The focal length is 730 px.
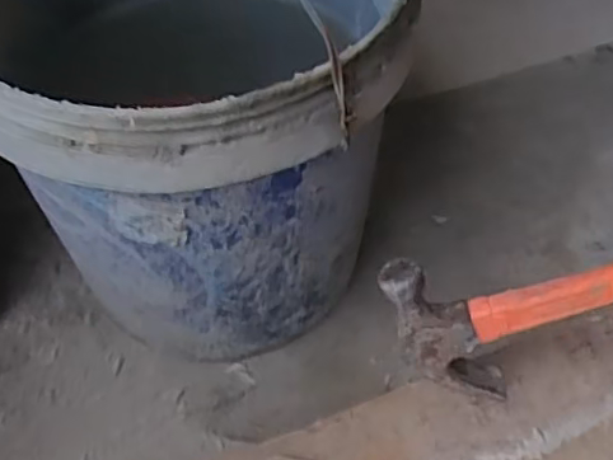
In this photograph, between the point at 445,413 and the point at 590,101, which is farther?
the point at 590,101

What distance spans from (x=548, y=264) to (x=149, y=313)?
0.371 metres

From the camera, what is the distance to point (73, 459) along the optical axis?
0.587m

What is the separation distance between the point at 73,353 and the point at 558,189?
0.497 meters

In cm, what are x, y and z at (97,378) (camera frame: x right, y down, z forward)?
(-17.2, 12.2, 63.2)

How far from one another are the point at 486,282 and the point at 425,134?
8.09 inches

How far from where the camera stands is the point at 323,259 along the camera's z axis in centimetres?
56.3

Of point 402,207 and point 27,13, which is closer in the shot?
point 27,13

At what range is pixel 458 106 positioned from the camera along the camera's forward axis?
0.821 meters

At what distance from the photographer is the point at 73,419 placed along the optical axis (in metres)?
0.608

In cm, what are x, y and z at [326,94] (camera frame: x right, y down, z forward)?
(1.1, -7.4, 39.4)

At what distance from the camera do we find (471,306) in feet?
1.554

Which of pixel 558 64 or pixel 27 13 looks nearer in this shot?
pixel 27 13

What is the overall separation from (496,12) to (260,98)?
0.656 m

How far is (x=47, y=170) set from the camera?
1.298ft

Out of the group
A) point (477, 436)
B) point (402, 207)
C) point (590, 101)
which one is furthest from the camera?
point (590, 101)

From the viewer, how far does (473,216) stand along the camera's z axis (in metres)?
0.724

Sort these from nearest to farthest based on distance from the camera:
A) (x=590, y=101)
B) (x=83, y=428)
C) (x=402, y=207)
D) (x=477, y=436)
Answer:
(x=477, y=436), (x=83, y=428), (x=402, y=207), (x=590, y=101)

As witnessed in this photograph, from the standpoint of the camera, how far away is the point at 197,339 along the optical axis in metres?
0.593

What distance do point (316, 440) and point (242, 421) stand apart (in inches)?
3.85

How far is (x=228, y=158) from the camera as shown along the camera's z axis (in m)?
0.387

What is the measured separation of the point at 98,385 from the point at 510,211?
1.376 ft

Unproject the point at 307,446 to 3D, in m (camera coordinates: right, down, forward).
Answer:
(0.002, 0.151, 0.525)
